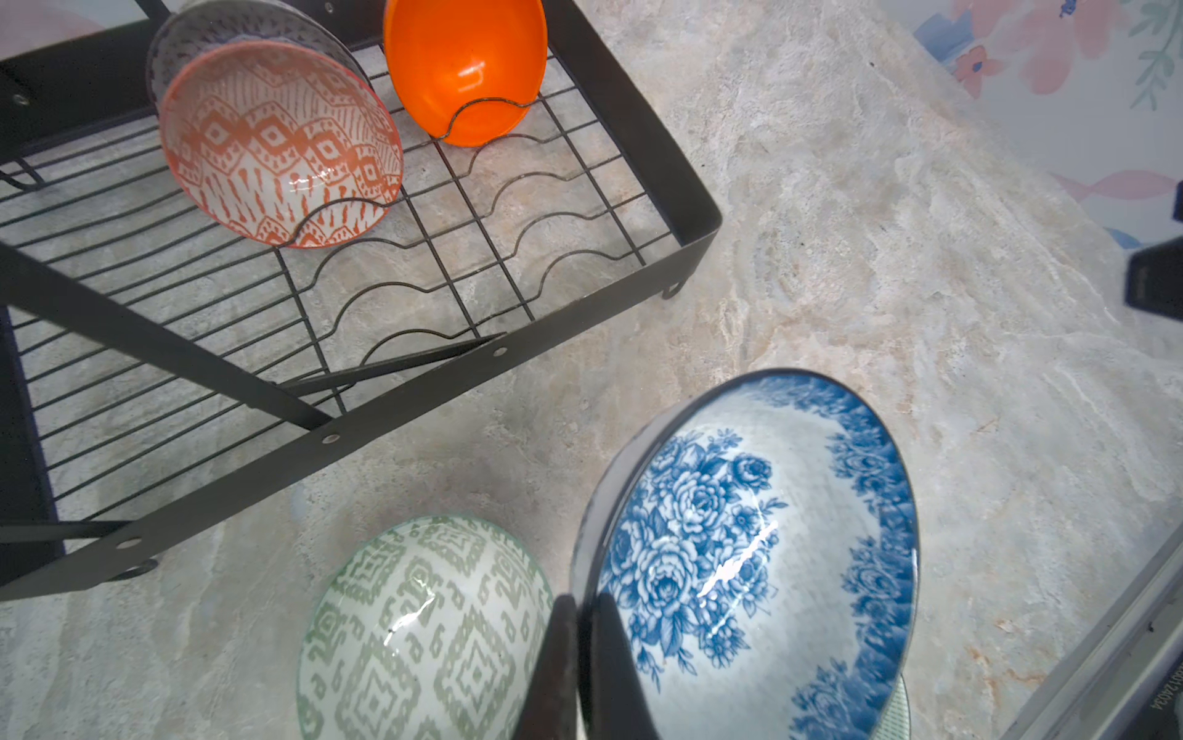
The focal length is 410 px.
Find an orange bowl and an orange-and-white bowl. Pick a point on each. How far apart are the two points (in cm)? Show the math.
Orange bowl: at (466, 50), depth ~ 29.1 cm
Orange-and-white bowl: at (281, 142), depth ~ 26.6 cm
Difference in the image plane ~ 13.4 cm
Depth difference = 29.1 - 26.6 = 2.5 cm
Distance = sqrt(difference in the image plane**2 + depth difference**2) = sqrt(13.4**2 + 2.5**2) = 13.6 cm
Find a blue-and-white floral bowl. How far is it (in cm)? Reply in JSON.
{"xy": [749, 546], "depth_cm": 14.7}
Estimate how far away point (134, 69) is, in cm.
26.7
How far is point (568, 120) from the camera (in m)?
0.339
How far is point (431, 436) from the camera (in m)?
0.268
